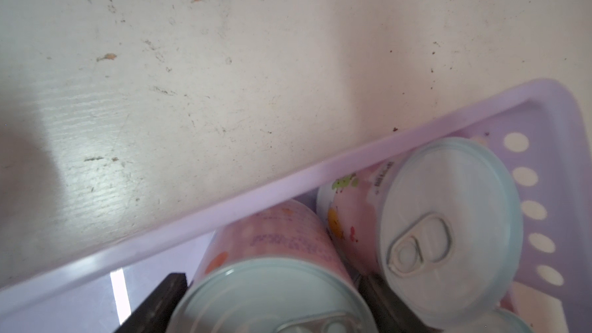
1. From the gripper's perspective, how far above or below its aim is the white lid at (451, 220) (millimetres)?
up by 25
2. which way to nudge the arm for the white lid at (451, 220), left or right
right
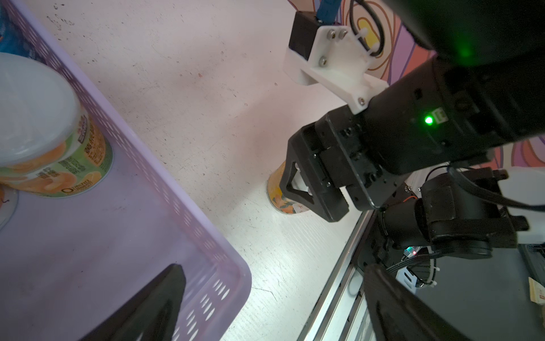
3. which way to nudge the arm for the shallow lavender perforated plastic basket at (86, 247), left or right
left
